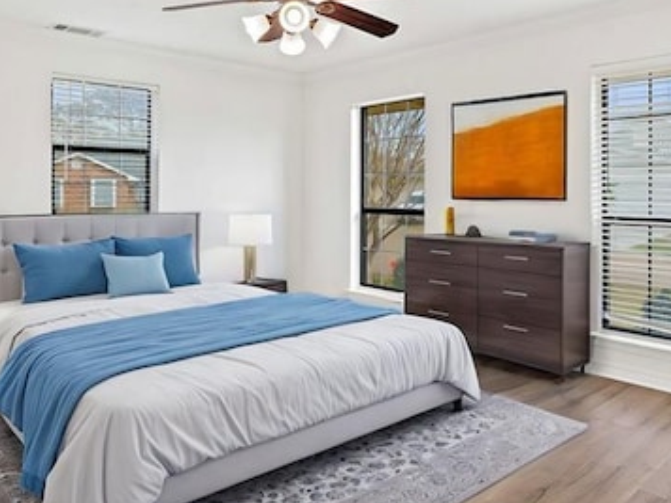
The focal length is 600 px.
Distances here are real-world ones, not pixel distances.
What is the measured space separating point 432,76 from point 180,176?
2.53 meters

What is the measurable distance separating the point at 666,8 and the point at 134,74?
4.20 metres

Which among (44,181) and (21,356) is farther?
(44,181)

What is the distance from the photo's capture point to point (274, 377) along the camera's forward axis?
273 cm

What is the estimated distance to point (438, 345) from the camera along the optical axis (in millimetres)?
3501

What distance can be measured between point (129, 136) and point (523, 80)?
3.43 m

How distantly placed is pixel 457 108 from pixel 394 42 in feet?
2.64

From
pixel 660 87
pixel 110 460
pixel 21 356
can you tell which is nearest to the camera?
pixel 110 460

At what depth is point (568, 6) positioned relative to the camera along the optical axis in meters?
4.32

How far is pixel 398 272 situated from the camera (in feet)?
20.1

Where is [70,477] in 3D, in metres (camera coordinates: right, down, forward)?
(-0.97, 0.83, 2.19)

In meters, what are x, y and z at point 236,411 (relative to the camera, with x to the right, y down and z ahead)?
(-0.42, 0.68, 2.55)

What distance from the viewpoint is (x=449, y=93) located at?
5.36 m

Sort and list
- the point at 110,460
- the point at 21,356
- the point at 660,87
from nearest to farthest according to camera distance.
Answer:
the point at 110,460
the point at 21,356
the point at 660,87

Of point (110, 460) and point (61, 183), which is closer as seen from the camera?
point (110, 460)

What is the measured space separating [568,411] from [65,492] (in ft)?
9.59

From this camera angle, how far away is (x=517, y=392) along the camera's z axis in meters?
4.15

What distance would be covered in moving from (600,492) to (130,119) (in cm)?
458

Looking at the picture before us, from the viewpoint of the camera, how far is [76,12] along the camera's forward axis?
14.0 feet

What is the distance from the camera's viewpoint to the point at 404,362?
328 centimetres

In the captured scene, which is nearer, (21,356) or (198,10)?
(21,356)

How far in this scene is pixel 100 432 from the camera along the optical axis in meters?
2.21

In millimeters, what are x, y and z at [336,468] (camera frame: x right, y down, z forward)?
(0, 1059, 2985)
